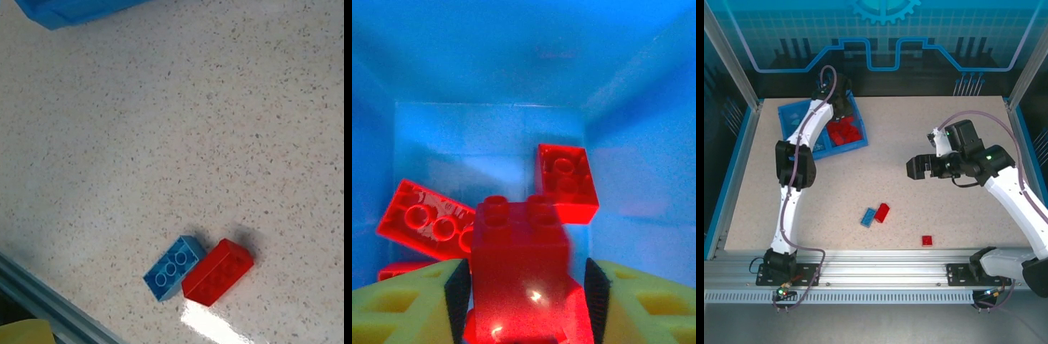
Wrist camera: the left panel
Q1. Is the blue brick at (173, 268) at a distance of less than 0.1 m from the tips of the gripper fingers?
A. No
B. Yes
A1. A

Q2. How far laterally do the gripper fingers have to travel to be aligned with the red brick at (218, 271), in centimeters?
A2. Left 1.1 cm.

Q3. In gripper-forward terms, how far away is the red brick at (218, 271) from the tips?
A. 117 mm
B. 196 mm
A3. B

